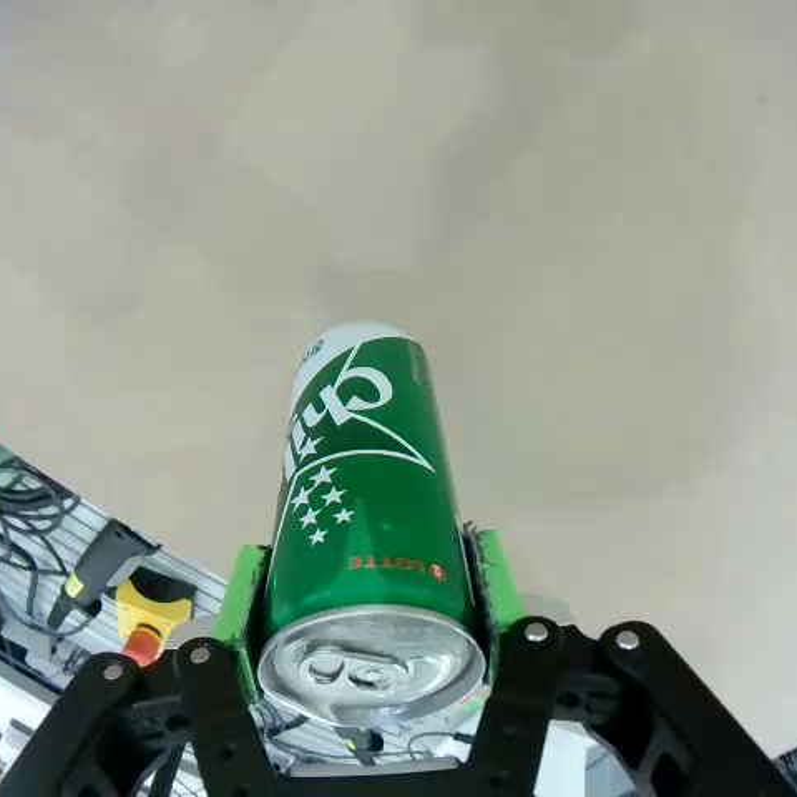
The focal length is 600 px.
- In this image, is the can narrower than 0.064 metres? Format: JSON
- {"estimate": true}
- Estimate the camera's range to the can. I need it in metres. Format: JSON
- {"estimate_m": 0.11}
